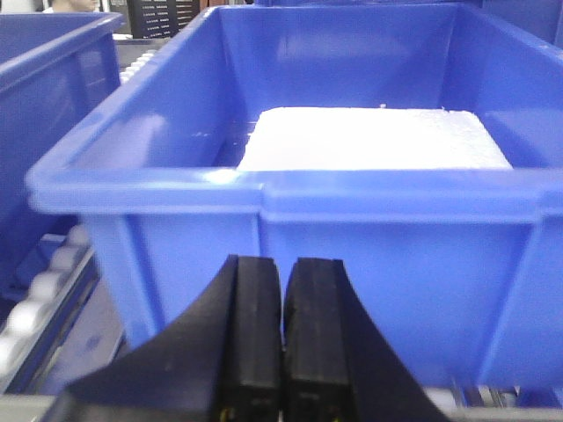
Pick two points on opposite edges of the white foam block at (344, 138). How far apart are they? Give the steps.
Real size ~ 23.9 cm
Opposite edges: (249, 139), (490, 137)
Size in pixels = sqrt((490 - 249)**2 + (139 - 137)**2) = 241 px
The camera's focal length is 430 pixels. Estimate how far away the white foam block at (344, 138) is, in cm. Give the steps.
Distance = focal length * real size / size in pixels = 430 * 23.9 / 241 = 42.6 cm
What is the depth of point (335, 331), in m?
0.09
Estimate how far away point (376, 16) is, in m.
0.60
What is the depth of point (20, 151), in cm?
39.8
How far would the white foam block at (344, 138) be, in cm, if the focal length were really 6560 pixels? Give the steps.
Distance = focal length * real size / size in pixels = 6560 * 23.9 / 241 = 650.6 cm
